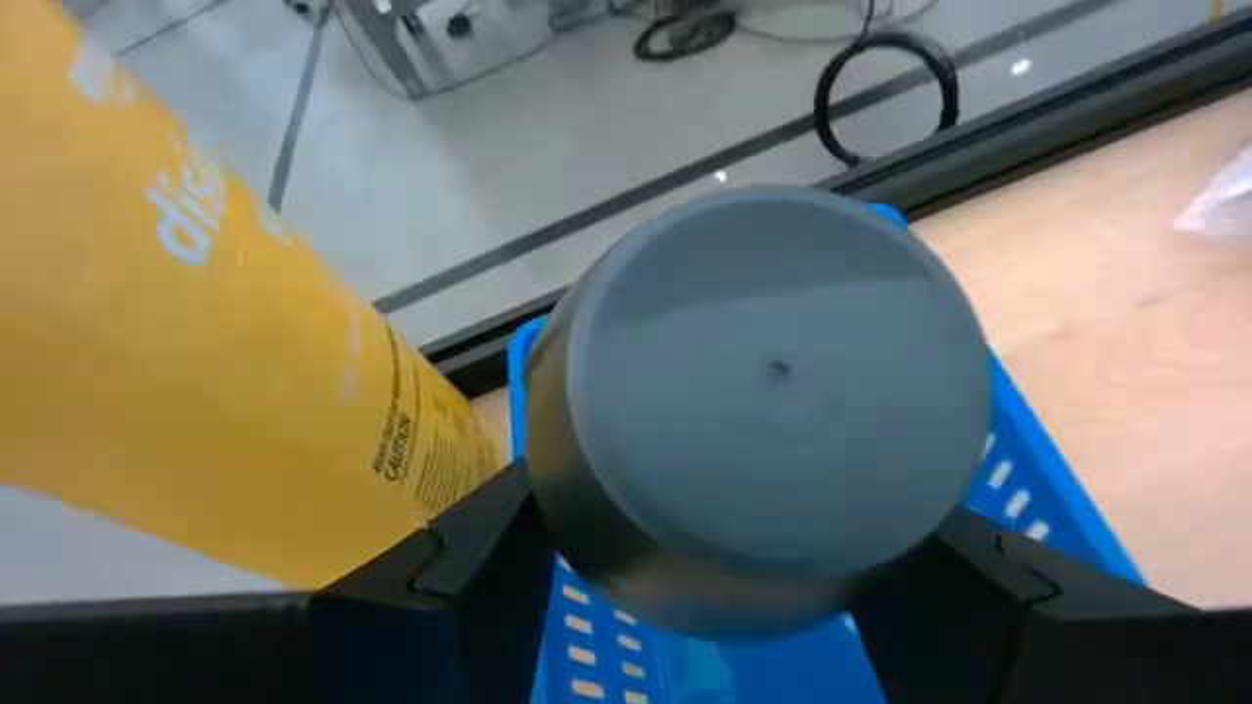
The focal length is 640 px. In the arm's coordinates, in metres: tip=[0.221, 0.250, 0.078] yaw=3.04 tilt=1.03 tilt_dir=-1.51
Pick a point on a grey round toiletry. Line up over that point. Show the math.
Grey round toiletry: pixel (775, 392)
Going straight down, the gripper lands at: (689, 469)
Error right in the picture: about 0.016 m
Error up in the picture: about -0.016 m, after correcting for the viewing angle (in raw pixels, the point is above the landing spot)
Picture right, in the arm's axes = (cos(yaw), sin(yaw)) = (cos(3.04), sin(3.04)) = (-0.995, 0.101)
Picture up, in the arm's axes = (-sin(yaw), cos(yaw)) = (-0.101, -0.995)
Move = error right * picture right + error up * picture up = 0.016 * (-0.995, 0.101) + (-0.016) * (-0.101, -0.995) = (-0.014, 0.018) m
New position = tip + move = (0.221, 0.250) + (-0.014, 0.018) = (0.207, 0.268) m
Distance to move = sqrt((-0.014)^2 + 0.018^2) = 0.023 m
Lined up already (within 0.02 m)? 0.023 >= 0.02, so no
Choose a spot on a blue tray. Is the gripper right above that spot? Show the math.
Blue tray: pixel (1037, 509)
Going straight down, the gripper lands at: (689, 469)
Error right in the picture: about 0.065 m
Error up in the picture: about 0.003 m
Picture right, in the arm's axes = (cos(yaw), sin(yaw)) = (cos(3.04), sin(3.04)) = (-0.995, 0.101)
Picture up, in the arm's axes = (-sin(yaw), cos(yaw)) = (-0.101, -0.995)
Move = error right * picture right + error up * picture up = 0.065 * (-0.995, 0.101) + 0.003 * (-0.101, -0.995) = (-0.065, 0.004) m
New position = tip + move = (0.221, 0.250) + (-0.065, 0.004) = (0.156, 0.254) m
Distance to move = sqrt((-0.065)^2 + 0.004^2) = 0.065 m
Lined up (within 0.02 m)? 0.065 >= 0.02, so no
